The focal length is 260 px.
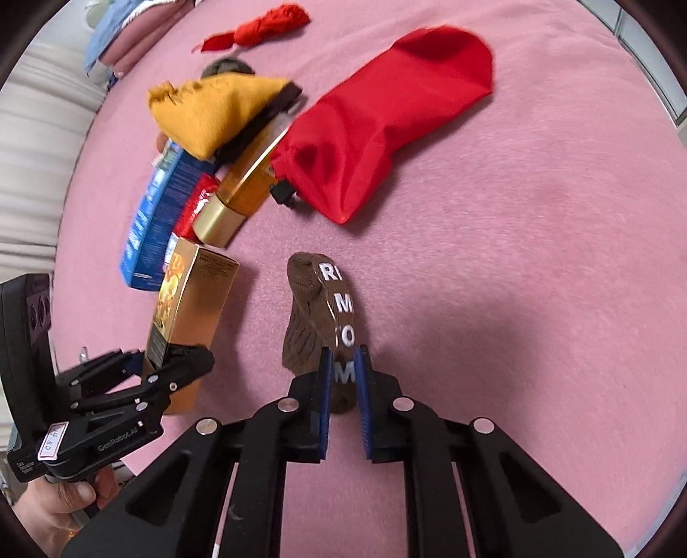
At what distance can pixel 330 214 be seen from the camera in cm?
14.5

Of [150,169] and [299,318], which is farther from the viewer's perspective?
[150,169]

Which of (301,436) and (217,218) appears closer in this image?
(301,436)

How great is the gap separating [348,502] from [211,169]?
31.4 centimetres

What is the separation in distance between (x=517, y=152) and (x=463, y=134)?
38mm

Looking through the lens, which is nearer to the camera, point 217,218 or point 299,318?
point 299,318

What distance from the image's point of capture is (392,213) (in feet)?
0.509

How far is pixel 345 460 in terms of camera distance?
0.155 meters

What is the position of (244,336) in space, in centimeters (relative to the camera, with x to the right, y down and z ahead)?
(-7.5, 3.7, 19.0)

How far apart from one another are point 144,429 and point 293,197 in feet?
0.603

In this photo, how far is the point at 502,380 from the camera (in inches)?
4.94

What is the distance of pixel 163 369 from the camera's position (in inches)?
5.25

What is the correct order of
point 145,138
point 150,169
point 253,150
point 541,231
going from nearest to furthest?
point 541,231 < point 253,150 < point 150,169 < point 145,138

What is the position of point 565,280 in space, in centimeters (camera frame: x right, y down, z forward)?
(13.2, -0.4, 11.5)

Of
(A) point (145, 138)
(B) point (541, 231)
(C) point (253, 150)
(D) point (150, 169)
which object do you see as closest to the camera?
(B) point (541, 231)

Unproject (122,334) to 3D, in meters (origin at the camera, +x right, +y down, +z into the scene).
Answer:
(-0.315, 0.066, 0.276)

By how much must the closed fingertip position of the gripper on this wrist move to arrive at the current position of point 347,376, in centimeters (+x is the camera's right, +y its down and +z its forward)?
(0.1, 0.9, 0.2)

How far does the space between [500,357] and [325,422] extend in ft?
0.355

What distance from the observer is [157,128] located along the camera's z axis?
0.954 ft

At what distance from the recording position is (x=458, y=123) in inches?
5.55

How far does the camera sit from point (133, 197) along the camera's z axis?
28.9cm

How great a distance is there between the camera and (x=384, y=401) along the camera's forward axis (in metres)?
0.084

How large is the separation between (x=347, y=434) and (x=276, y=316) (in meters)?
0.095

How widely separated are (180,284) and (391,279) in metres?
0.134

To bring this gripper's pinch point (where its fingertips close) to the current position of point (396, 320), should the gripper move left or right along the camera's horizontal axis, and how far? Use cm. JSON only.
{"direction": "right", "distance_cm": 3.0}

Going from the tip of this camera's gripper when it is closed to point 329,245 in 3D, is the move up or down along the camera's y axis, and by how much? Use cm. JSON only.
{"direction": "up", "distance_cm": 6.4}

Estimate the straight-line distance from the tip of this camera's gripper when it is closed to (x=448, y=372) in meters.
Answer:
0.061
